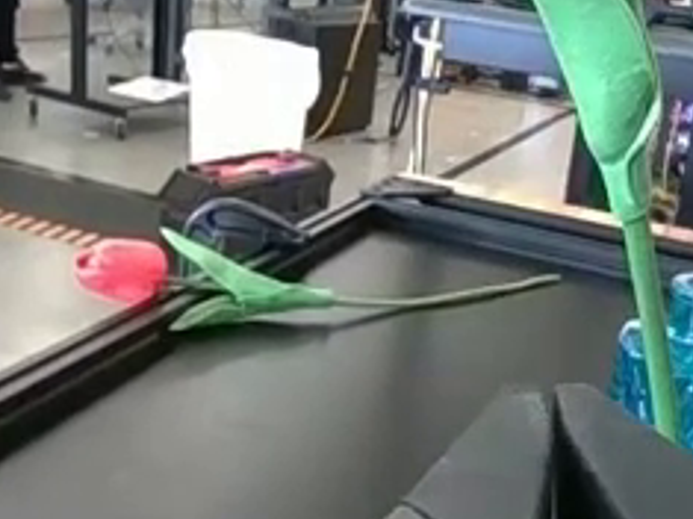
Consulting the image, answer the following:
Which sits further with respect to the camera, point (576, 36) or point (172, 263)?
point (172, 263)

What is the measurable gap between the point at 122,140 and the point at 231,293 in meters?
3.704

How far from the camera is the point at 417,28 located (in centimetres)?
116.2

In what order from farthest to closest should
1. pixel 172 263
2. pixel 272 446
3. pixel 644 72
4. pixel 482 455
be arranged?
1. pixel 172 263
2. pixel 272 446
3. pixel 644 72
4. pixel 482 455

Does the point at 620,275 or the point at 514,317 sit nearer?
the point at 514,317

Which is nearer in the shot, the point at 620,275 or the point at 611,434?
the point at 611,434

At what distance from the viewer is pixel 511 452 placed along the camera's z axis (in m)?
0.083

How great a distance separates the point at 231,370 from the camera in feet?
1.658

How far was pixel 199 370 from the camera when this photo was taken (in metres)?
0.503

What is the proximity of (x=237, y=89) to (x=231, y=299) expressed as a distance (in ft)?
9.035

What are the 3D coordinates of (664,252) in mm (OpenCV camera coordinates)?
(245, -6, 709)

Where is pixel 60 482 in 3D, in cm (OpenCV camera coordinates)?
(-11.3, 8.9, 39.9)

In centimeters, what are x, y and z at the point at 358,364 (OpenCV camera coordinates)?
(0.8, 5.7, 52.3)

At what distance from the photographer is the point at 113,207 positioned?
3.353 m

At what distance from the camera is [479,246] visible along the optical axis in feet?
2.386

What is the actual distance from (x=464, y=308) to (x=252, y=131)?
2.695 m

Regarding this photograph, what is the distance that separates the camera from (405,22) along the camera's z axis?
1193mm

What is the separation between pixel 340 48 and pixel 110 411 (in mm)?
3462

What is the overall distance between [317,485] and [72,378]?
0.439ft

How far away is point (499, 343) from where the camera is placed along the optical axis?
56.1cm

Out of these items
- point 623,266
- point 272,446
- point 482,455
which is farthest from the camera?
point 623,266

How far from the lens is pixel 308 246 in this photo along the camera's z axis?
0.661 meters

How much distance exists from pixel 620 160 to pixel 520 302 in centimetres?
48.1
